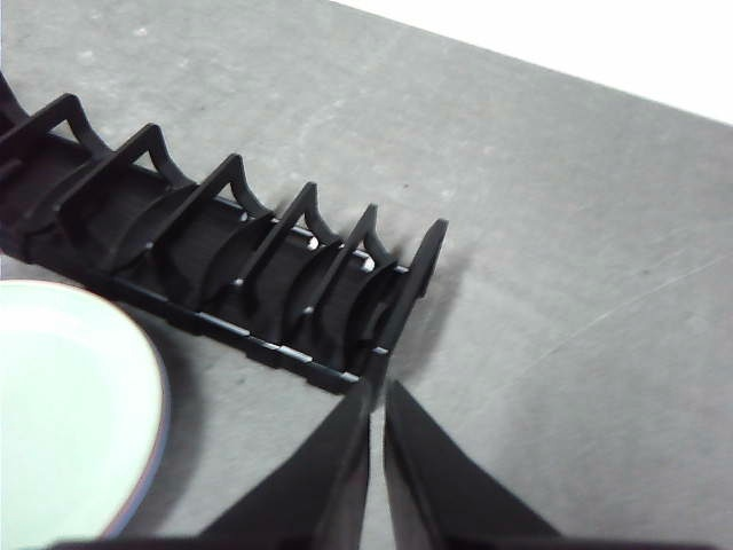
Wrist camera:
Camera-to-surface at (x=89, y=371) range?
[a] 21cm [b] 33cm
[b] 33cm
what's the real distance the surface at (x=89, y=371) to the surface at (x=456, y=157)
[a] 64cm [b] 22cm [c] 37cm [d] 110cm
[c] 37cm
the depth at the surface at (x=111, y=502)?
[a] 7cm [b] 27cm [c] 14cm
[b] 27cm
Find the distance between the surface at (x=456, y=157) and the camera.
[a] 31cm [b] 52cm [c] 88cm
[b] 52cm
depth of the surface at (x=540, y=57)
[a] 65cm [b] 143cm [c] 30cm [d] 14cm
[a] 65cm
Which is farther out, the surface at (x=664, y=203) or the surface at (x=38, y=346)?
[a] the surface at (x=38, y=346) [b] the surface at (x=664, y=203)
[b] the surface at (x=664, y=203)
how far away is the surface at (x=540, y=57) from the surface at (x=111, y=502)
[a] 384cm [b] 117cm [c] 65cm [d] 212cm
[c] 65cm
